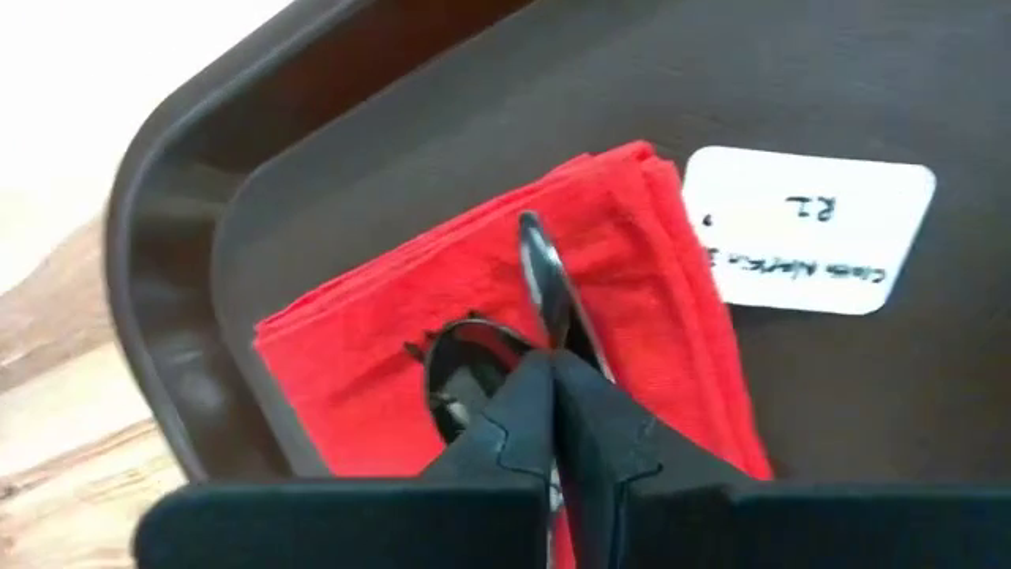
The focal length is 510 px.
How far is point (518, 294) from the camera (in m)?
0.129
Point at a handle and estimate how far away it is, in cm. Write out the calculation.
Pixel: (552, 335)
Opposite edges: (535, 306), (574, 289)
Apparent size = √((574 − 535)² + (306 − 289)²) = 43 px
True size ≈ 1.0 cm
Distance = focal length × true size ÷ apparent size = 510 × 1.0 ÷ 43 = 11.9 cm
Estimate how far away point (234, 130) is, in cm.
14.4
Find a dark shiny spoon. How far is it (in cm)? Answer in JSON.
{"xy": [537, 271], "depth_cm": 12.2}
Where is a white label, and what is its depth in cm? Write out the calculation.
Pixel: (809, 229)
Opposite edges: (798, 308), (812, 157)
Apparent size = √((812 − 798)² + (308 − 157)²) = 152 px
True size ≈ 3.5 cm
Distance = focal length × true size ÷ apparent size = 510 × 3.5 ÷ 152 = 11.7 cm
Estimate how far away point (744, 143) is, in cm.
12.1
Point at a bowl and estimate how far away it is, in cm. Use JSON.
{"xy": [460, 362], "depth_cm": 13.2}
